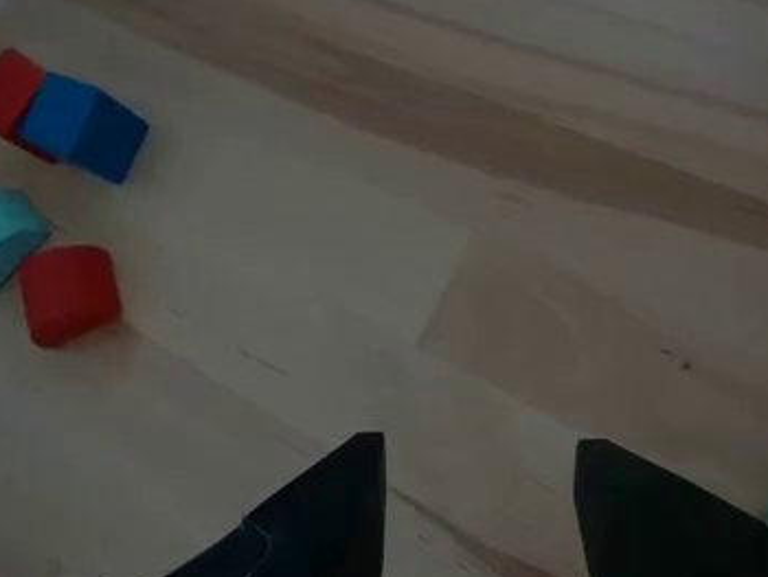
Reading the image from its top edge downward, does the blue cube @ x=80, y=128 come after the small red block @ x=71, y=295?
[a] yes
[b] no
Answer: b
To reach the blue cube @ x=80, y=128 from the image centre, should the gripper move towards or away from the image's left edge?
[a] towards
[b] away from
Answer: a
